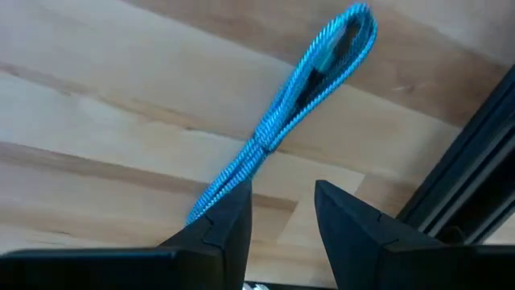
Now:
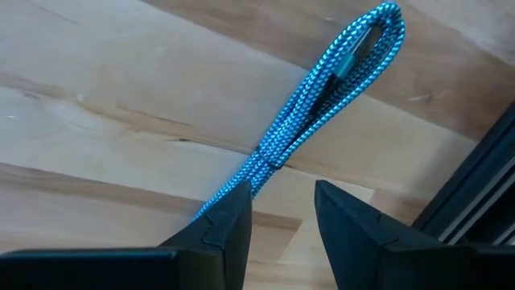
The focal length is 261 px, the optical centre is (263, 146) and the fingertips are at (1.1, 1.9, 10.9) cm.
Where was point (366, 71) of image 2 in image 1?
[344, 66]
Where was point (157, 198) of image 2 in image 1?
[166, 180]
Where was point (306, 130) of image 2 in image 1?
[294, 117]
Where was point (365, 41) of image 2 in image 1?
[342, 40]
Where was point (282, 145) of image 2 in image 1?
[273, 131]
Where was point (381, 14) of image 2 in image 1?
[354, 16]
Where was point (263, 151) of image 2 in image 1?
[258, 136]
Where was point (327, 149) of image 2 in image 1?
[318, 135]
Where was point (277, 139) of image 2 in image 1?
[269, 126]
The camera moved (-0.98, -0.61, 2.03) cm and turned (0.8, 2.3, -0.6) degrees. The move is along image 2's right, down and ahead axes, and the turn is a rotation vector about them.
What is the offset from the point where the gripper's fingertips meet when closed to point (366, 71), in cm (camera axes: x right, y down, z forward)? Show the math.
In image 1: (344, 66)
Lens distortion: small
Without the rotation = (344, 66) rotated by (-0.8, -2.3, 0.6) degrees = (333, 72)
Parallax in x = 333 - 366 = -33 px
Pixels from centre = 333 - 263 = 70 px
Depth = (focal length * move right - pixels from centre * move ahead) / parallax = (261 * (-0.98) - 70 * 2.03) / (-33) = (-255.78 - 142.1) / (-33) = -397.88 / (-33) = 12.1 cm
Right of the camera = (x - centre x) * depth / focal length = (366 - 263) * 12.1 / 261 = 4.8 cm
Down from the camera = (y - centre y) * depth / focal length = (71 - 146) * 12.1 / 261 = -3.5 cm
Offset = (right, down, depth) - fingertips = (4.8, -3.5, 12.1) - (1.1, 1.9, 10.9) = (3.7, -5.4, 1.2) cm
Between the fingers? no
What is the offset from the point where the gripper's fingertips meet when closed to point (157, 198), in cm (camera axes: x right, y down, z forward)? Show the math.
In image 1: (166, 180)
Lens distortion: small
Without the rotation = (166, 180) rotated by (-0.8, -2.3, 0.6) degrees = (153, 183)
Parallax in y = 183 - 198 = -15 px
Pixels from centre = 183 - 146 = 37 px
Depth = (focal length * move down - pixels from centre * move ahead) / parallax = (261 * (-0.61) - 37 * 2.03) / (-15) = (-159.21 - 75.11) / (-15) = -234.32 / (-15) = 15.6 cm
Right of the camera = (x - centre x) * depth / focal length = (157 - 263) * 15.6 / 261 = -6.3 cm
Down from the camera = (y - centre y) * depth / focal length = (198 - 146) * 15.6 / 261 = 3.1 cm
Offset = (right, down, depth) - fingertips = (-6.3, 3.1, 15.6) - (1.1, 1.9, 10.9) = (-7.4, 1.2, 4.7) cm
Between the fingers? no
